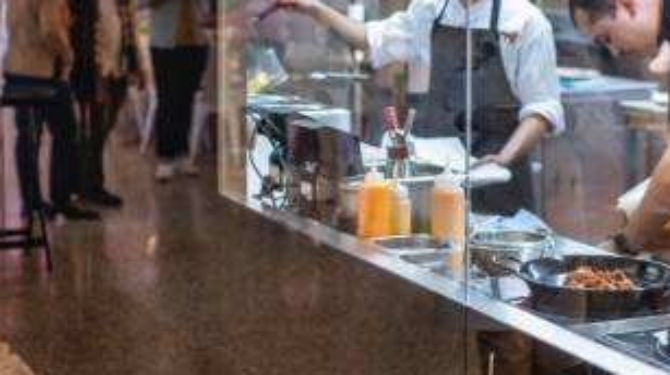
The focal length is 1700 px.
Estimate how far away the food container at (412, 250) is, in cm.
346.5
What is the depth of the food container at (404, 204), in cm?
352.3
